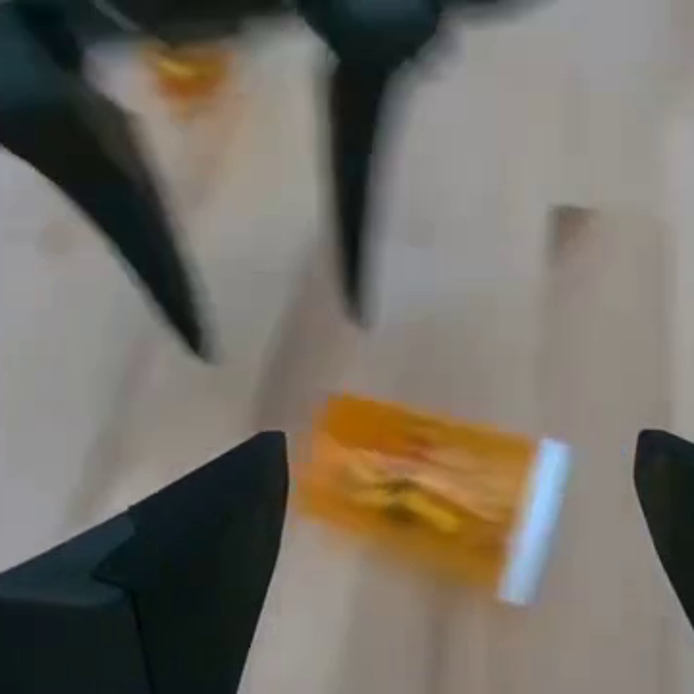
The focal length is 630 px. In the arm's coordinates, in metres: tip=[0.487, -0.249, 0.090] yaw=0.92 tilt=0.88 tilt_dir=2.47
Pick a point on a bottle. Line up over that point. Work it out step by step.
Bottle: at (415, 480)
Spot straight below the gripper: (439, 565)
Gap right in the picture ≈ -0.008 m
Gap up in the picture ≈ 0.025 m
Picture right, in the arm's axes = (cos(yaw), sin(yaw)) = (cos(0.92), sin(0.92)) = (0.606, 0.796)
Picture up, in the arm's axes = (-sin(yaw), cos(yaw)) = (-0.796, 0.606)
Move = gap right * picture right + gap up * picture up = -0.008 * (0.606, 0.796) + 0.025 * (-0.796, 0.606) = (-0.025, 0.009) m
Target = tip + move = (0.487, -0.249) + (-0.025, 0.009) = (0.462, -0.240) m
Length of the move = sqrt((-0.025)^2 + 0.009^2) = 0.027 m
Lined up already (within 0.02 m)? 0.027 >= 0.02, so no
